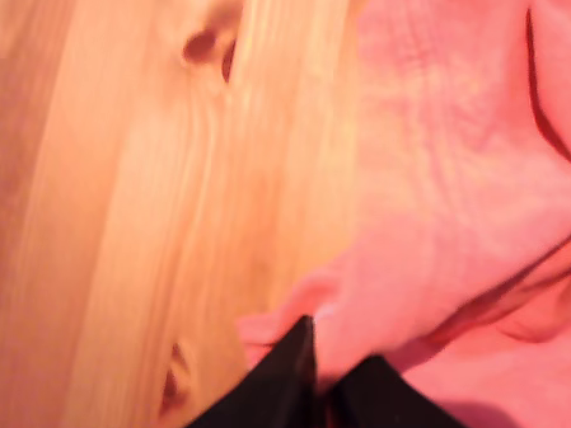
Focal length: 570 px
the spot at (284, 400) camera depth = 9.2 centimetres
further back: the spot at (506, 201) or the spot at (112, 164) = the spot at (112, 164)
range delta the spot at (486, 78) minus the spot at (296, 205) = -3.2 centimetres
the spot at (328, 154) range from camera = 22.7 centimetres
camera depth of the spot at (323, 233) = 22.4 centimetres
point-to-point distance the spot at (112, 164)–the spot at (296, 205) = 9.4 centimetres
